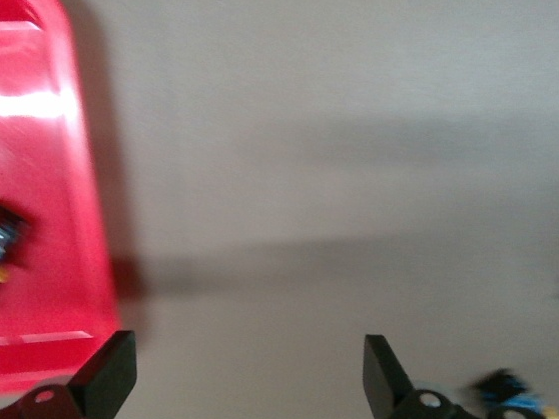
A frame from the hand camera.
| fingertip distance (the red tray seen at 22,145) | 20.8 cm. |
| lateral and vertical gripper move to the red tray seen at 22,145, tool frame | Left: 15.6 cm, then up: 9.7 cm. |
